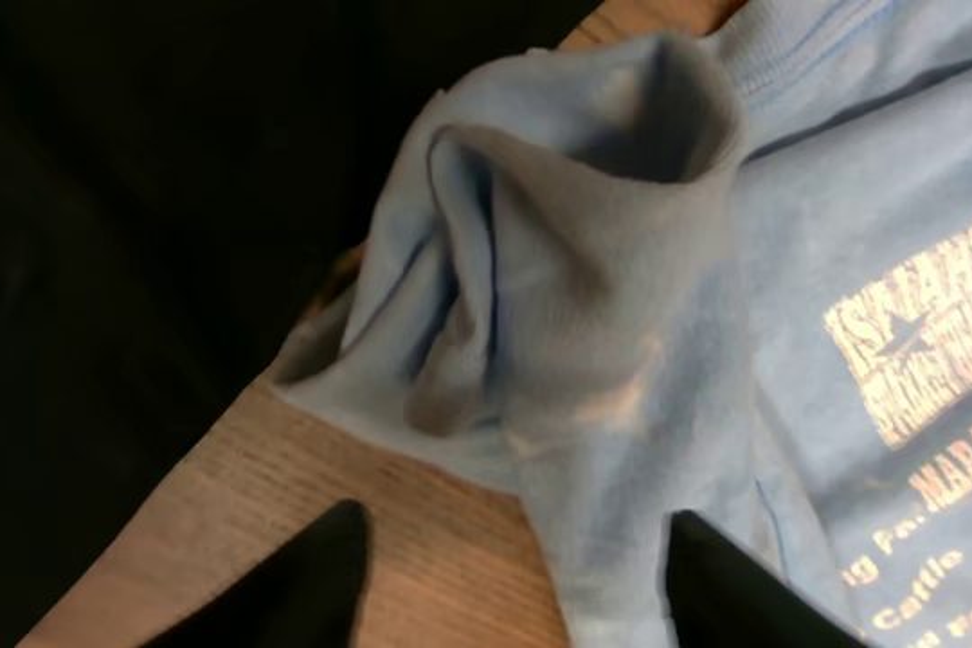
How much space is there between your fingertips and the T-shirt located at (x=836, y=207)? 11.6 centimetres
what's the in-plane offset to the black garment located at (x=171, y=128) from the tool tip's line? 7.0 centimetres to the left, 5.6 centimetres up
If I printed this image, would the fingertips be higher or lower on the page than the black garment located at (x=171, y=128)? lower
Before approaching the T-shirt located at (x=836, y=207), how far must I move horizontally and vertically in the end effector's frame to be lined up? 8.1 centimetres to the right, 3.4 centimetres up
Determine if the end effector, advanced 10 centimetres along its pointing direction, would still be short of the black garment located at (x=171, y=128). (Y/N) N
